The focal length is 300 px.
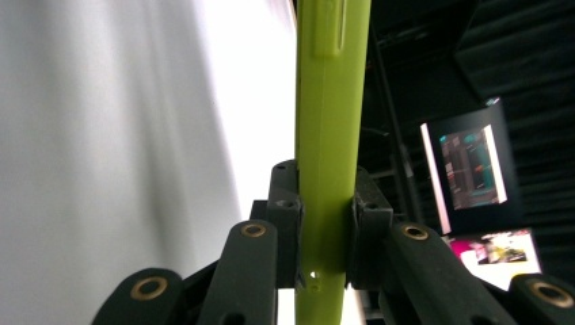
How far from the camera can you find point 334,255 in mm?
82

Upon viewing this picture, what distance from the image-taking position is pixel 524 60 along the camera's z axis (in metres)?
1.699

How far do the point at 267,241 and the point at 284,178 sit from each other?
0.029 metres

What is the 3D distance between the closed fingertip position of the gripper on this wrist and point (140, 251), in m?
0.083

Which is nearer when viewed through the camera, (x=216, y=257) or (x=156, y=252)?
(x=156, y=252)

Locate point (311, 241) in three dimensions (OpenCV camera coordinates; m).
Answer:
(0.007, 0.022, 0.081)

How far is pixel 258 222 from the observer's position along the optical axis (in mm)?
71

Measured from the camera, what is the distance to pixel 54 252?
10.0cm

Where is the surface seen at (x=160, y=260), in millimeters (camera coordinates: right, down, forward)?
(-60, 47, 139)

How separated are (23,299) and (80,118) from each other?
0.066 m

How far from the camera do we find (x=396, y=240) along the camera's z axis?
0.066 m

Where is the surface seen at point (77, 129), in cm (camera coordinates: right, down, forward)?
(-8.2, -1.3, 11.5)

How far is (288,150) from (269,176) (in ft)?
0.200

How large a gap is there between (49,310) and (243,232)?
0.263 ft

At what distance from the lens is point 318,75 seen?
0.070 meters

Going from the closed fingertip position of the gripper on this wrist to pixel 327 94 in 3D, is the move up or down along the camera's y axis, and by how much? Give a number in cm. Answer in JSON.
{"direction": "up", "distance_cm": 2.3}

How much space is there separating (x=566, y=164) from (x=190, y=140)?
7.739 ft

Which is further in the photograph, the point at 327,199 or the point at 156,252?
the point at 156,252

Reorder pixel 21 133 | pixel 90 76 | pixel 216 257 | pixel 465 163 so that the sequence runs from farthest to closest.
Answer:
1. pixel 465 163
2. pixel 216 257
3. pixel 90 76
4. pixel 21 133

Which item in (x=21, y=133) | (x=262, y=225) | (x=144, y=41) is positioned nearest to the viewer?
(x=262, y=225)

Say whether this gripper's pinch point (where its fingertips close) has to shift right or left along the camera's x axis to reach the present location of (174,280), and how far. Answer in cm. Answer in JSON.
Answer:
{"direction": "left", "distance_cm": 3.1}

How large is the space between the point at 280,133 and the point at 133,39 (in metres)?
0.173

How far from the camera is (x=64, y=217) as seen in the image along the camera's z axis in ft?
0.345

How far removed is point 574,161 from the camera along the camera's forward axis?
5.753 feet

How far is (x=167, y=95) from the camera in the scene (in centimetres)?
16.4

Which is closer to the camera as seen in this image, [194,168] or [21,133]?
[21,133]

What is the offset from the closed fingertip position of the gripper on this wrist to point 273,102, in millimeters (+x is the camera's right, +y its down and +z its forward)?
(-23, -69, 192)
